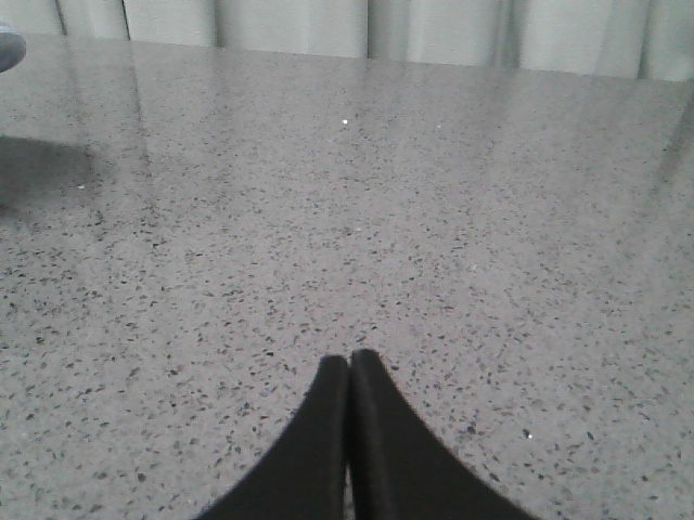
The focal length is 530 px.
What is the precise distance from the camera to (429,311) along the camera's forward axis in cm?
22.3

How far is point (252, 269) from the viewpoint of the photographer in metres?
0.241

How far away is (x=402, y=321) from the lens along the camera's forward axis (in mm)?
216

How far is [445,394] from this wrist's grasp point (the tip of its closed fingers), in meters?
0.077

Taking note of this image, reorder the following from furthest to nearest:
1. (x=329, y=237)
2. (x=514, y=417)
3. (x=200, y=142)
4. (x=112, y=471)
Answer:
(x=200, y=142), (x=329, y=237), (x=514, y=417), (x=112, y=471)

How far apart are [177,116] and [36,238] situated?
7.02 inches

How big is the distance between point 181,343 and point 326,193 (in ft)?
0.453

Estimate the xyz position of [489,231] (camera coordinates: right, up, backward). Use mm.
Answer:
(73, 9, -282)

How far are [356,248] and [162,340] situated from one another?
3.99 inches

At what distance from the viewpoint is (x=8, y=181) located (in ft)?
0.981

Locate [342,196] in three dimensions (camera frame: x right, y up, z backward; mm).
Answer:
(-5, 30, -307)

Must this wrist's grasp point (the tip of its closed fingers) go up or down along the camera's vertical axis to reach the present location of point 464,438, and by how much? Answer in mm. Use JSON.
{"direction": "down", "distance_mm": 29}

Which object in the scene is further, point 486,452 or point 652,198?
point 652,198

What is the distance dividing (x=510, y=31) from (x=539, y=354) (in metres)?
0.460

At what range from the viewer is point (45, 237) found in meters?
0.253

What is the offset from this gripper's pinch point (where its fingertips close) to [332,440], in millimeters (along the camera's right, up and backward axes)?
(-3, 3, 38)

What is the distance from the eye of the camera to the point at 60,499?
0.146 metres

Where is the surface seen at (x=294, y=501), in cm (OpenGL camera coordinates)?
(-0.7, -3.0, -6.4)

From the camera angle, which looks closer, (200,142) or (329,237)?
(329,237)

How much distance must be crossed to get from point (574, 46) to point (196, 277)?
49.5cm

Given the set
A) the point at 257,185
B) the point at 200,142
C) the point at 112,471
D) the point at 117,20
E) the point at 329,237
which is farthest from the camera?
the point at 117,20

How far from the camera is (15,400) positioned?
0.173m

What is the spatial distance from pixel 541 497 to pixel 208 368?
0.376ft

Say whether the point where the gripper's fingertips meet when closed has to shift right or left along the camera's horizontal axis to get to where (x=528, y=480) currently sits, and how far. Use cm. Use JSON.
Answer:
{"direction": "right", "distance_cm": 5.2}

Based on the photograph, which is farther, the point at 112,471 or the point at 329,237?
the point at 329,237

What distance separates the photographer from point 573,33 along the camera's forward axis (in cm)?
55.2

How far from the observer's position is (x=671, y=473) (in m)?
0.163
